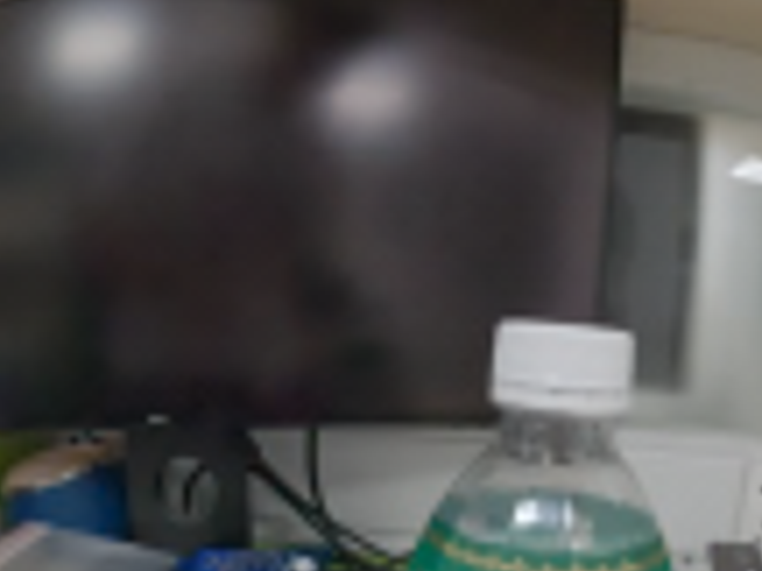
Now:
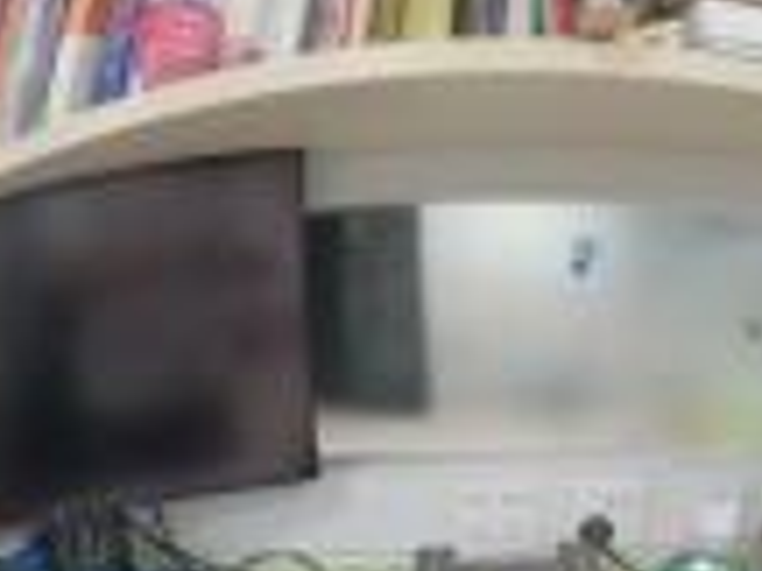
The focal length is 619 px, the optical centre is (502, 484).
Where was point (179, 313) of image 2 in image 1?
[426, 145]
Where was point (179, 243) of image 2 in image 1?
[443, 54]
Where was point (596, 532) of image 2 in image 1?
out of view
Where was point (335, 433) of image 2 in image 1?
hidden
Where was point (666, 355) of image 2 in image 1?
out of view
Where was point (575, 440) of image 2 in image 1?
out of view
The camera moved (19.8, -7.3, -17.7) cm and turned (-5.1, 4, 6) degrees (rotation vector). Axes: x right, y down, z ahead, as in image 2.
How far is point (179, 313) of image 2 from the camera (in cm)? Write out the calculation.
Match in image 1: (426, 145)
Lens distortion: too large to triangulate
Depth by eye ≈ 48.4 cm
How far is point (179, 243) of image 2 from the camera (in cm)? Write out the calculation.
Match in image 1: (443, 54)
Lens distortion: too large to triangulate
Depth by eye ≈ 46.1 cm
